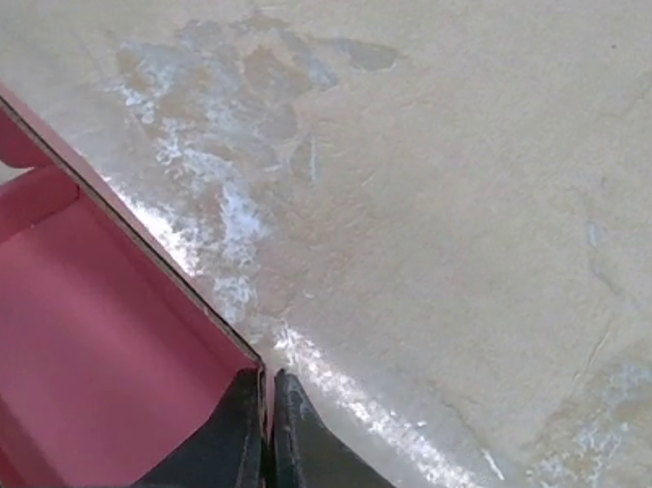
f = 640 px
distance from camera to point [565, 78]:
28cm
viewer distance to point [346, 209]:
26cm
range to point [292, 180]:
26cm
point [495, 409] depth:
24cm
